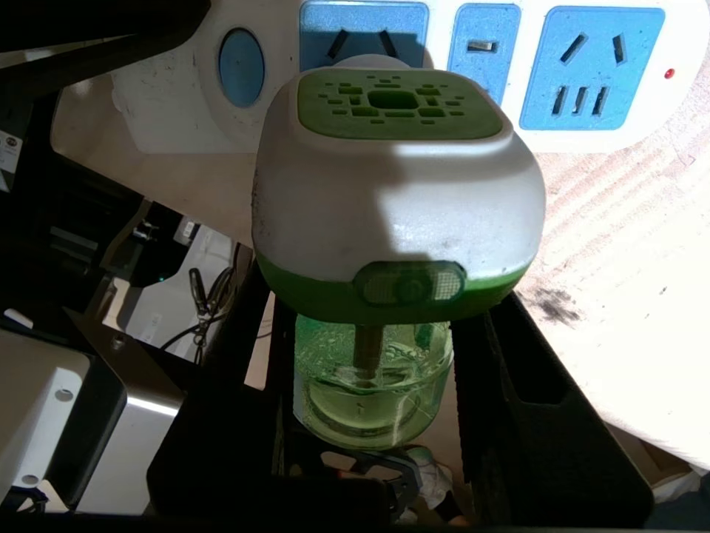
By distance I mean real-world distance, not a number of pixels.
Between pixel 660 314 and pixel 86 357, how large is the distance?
368 millimetres

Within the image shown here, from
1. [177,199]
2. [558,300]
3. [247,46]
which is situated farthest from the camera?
[558,300]

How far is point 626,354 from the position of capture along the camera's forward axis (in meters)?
0.27

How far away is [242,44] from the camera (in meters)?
0.16

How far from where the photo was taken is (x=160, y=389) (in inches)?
13.79

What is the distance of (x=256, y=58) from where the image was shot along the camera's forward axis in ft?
0.52

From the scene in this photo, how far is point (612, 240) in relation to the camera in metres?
0.22

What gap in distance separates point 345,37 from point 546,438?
0.442ft

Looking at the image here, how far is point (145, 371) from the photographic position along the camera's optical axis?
0.36 meters

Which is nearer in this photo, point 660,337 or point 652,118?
point 652,118

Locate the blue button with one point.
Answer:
(241, 67)

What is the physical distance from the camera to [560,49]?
0.17 meters

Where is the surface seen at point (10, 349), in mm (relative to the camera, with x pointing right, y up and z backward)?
(-232, -56, -309)

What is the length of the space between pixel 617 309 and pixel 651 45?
128mm

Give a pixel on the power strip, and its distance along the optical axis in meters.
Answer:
(596, 141), 0.194 meters

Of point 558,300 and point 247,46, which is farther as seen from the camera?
point 558,300

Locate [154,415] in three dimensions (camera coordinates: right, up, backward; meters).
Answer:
(-0.149, -0.110, -0.346)

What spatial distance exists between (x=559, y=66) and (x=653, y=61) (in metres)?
0.04

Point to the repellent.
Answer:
(397, 200)

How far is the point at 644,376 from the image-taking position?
0.28 m
